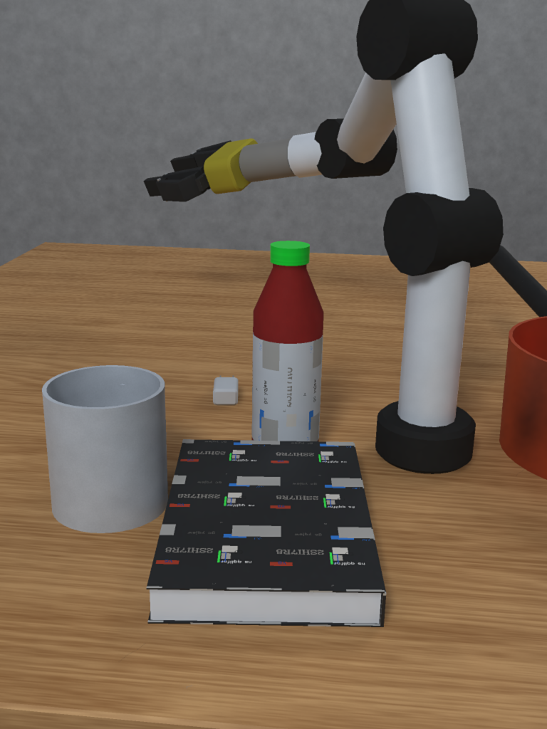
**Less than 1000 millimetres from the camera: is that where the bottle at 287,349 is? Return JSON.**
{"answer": true}

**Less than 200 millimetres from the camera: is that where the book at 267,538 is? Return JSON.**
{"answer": false}

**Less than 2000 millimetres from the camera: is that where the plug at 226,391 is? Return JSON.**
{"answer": true}

